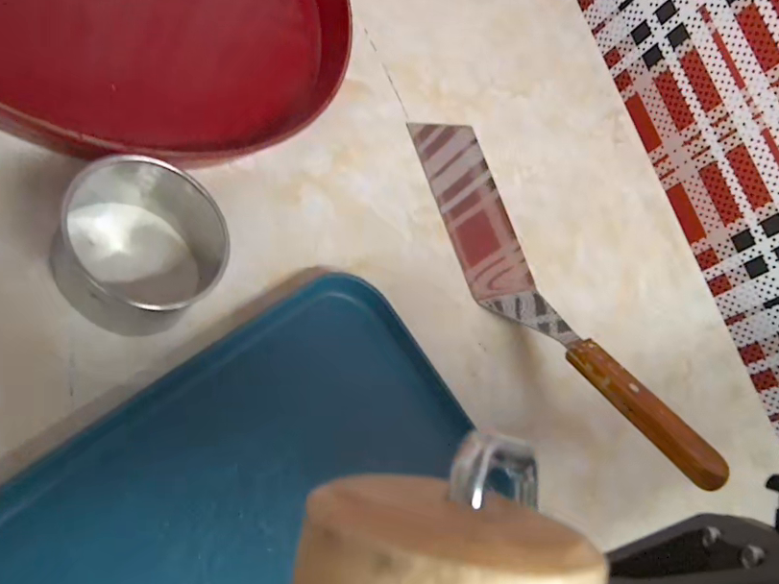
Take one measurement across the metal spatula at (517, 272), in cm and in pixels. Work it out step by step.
True size ≈ 25.4 cm
Edge pixels: (408, 129), (640, 434)
Size in the image = √((640 - 408)² + (434 - 129)²) = 383 px
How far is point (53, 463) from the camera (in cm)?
25.3
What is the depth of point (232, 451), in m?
0.30
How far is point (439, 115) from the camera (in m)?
0.50
